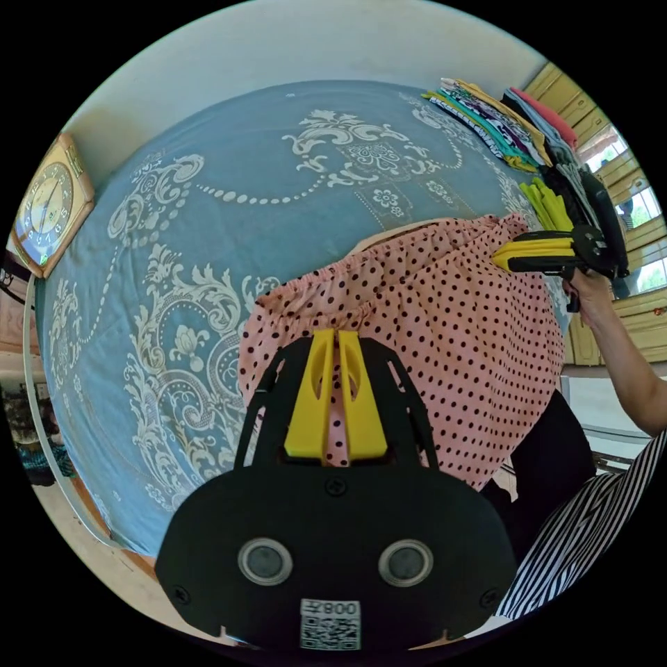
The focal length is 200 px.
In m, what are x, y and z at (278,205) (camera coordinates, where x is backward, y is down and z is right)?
(-0.220, -0.181, -0.079)

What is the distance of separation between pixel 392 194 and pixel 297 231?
0.159 metres

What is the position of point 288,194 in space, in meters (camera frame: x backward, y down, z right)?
(-0.222, -0.202, -0.067)

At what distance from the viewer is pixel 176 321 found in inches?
7.68

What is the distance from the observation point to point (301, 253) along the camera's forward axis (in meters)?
0.218

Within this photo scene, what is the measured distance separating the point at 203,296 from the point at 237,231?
95 mm

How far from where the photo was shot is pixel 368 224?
0.231 metres

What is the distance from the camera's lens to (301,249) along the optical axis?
21.9cm

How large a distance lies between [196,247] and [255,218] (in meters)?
0.090

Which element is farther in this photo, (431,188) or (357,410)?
(431,188)

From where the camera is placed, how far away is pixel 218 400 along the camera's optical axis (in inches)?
7.64

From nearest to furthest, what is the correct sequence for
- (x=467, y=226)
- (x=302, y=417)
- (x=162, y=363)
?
(x=302, y=417)
(x=162, y=363)
(x=467, y=226)

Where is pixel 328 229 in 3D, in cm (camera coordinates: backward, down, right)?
(-22.4, -13.9, -1.0)

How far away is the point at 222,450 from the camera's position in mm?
188

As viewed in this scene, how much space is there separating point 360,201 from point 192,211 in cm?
25.2

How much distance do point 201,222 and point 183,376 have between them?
211 millimetres

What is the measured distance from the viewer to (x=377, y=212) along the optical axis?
234mm

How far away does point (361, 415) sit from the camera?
73mm

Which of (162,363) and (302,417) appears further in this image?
(162,363)

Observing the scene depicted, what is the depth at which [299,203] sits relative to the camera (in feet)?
0.731

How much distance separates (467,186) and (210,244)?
0.472m

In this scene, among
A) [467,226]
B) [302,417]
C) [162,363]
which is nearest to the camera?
[302,417]
